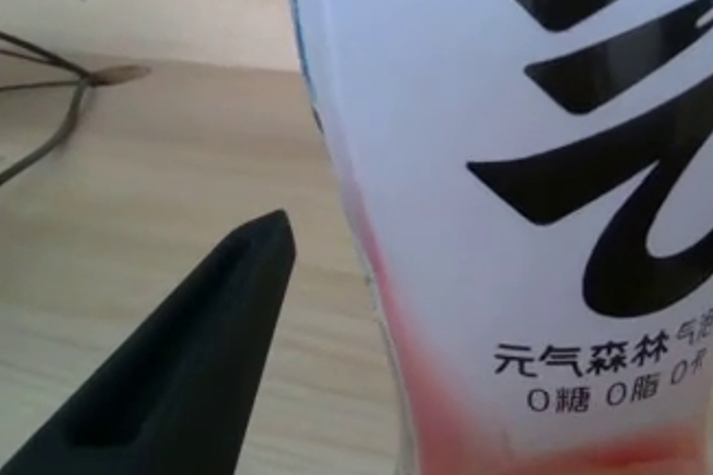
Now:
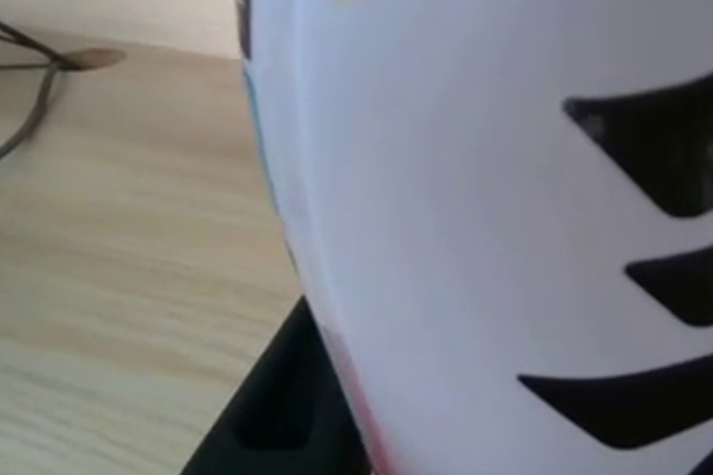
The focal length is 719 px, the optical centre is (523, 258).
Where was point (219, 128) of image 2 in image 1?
[241, 127]
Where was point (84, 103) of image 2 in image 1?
[113, 113]
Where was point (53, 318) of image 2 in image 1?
[89, 293]
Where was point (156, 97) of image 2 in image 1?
[180, 105]
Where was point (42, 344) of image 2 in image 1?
[79, 315]
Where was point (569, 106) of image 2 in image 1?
moved
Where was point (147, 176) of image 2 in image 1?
[174, 171]
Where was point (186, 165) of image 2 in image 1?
[211, 160]
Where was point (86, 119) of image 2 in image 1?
[115, 126]
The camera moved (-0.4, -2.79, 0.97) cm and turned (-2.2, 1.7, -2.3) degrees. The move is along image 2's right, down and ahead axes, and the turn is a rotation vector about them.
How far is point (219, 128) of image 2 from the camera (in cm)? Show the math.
Same point in image 1: (241, 127)
Lens distortion: small
Without the rotation = (241, 127) rotated by (2.2, -1.7, 2.3) degrees = (220, 85)
Parallax in y = 85 - 128 = -43 px
Pixels from centre = 85 - 258 = -173 px
Depth = (focal length * move down - pixels from centre * move ahead) / parallax = (719 * (-2.79) - (-173) * 0.97) / (-43) = (-2006.01 - (-167.81)) / (-43) = -1838.2 / (-43) = 42.7 cm
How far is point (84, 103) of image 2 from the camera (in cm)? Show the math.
Same point in image 1: (113, 113)
Lens distortion: small
Without the rotation = (113, 113) rotated by (2.2, -1.7, 2.3) degrees = (87, 64)
Parallax in y = 64 - 103 = -39 px
Pixels from centre = 64 - 258 = -194 px
Depth = (focal length * move down - pixels from centre * move ahead) / parallax = (719 * (-2.79) - (-194) * 0.97) / (-39) = (-2006.01 - (-188.18)) / (-39) = -1817.83 / (-39) = 46.6 cm
